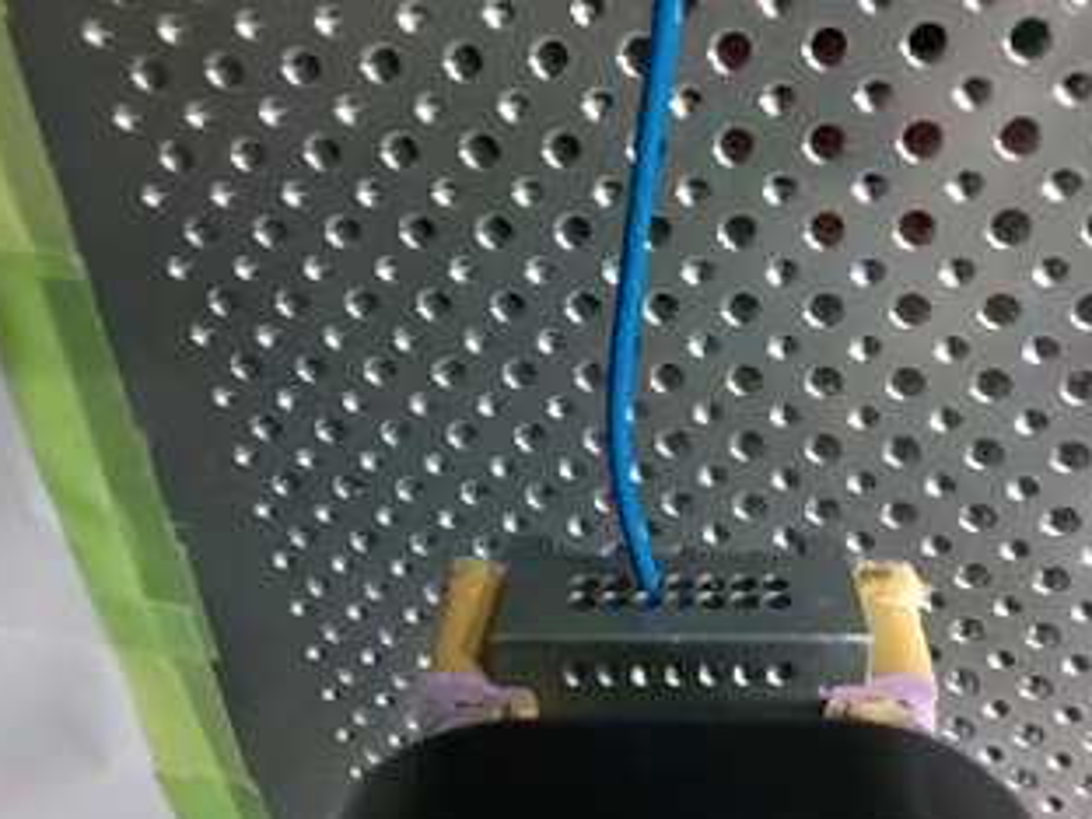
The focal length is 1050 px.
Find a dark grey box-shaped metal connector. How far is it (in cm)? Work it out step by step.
Position in the image: (722, 645)
Edge pixels: (495, 630), (866, 630)
Apparent size = 866 - 495 = 371 px
Actual size ≈ 4.1 cm
Distance = focal length * actual size / apparent size = 1050 * 4.1 / 371 = 11.6 cm
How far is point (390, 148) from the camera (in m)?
0.255
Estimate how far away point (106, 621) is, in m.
0.374
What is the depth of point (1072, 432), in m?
0.260
